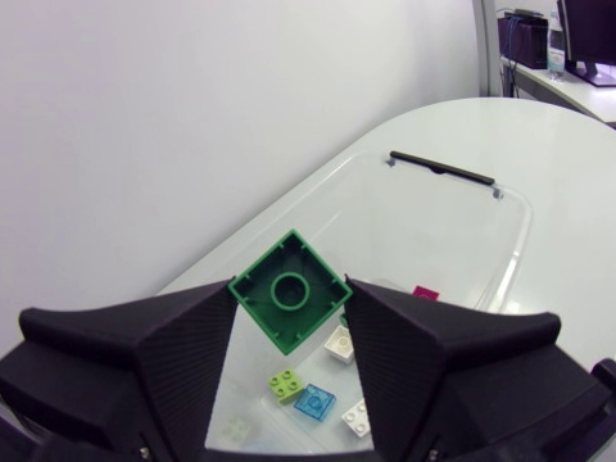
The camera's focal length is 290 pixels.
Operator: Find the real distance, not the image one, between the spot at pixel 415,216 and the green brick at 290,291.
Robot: Around 22.7 centimeters, point to point.
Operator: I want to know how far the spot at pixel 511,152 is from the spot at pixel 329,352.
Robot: About 54.2 centimeters apart.
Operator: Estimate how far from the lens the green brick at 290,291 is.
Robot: Estimated at 9.8 centimeters.
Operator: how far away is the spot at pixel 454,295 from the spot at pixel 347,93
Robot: 50.8 centimeters or so.
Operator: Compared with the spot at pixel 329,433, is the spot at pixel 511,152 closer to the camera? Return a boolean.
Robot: false
